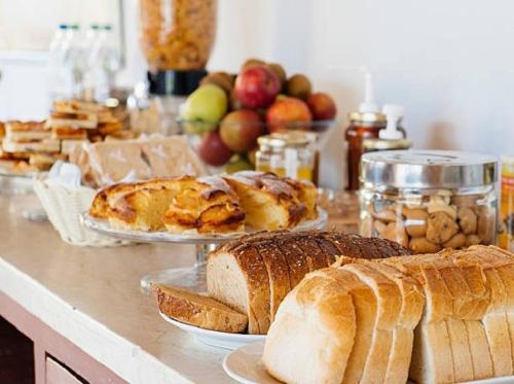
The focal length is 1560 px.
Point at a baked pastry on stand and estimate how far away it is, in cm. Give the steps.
Location: (186, 218)
Edges: (83, 222), (326, 214)
Apparent span = √((326 - 83)² + (222 - 214)²) = 243 px
Actual span ≈ 31.0 cm
Depth = focal length · actual span / apparent span = 1560 · 31.0 / 243 = 199.0 cm
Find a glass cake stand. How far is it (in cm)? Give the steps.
Location: (185, 237)
Edges: (88, 229), (325, 224)
Apparent span = √((325 - 88)² + (229 - 224)²) = 237 px
Actual span ≈ 30.4 cm
Depth = focal length · actual span / apparent span = 1560 · 30.4 / 237 = 200.1 cm
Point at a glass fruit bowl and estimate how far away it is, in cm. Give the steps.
Location: (243, 140)
Edges: (191, 144), (337, 124)
Apparent span = √((337 - 191)² + (144 - 124)²) = 147 px
Actual span ≈ 24.6 cm
Depth = focal length · actual span / apparent span = 1560 · 24.6 / 147 = 261.1 cm
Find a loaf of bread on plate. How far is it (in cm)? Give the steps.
Location: (279, 268)
Edges: (209, 288), (396, 243)
Apparent span = √((396 - 209)² + (288 - 243)²) = 192 px
Actual span ≈ 20.5 cm
Depth = focal length · actual span / apparent span = 1560 · 20.5 / 192 = 166.6 cm
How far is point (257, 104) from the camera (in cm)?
259.2
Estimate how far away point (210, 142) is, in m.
2.594
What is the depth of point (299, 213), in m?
2.015
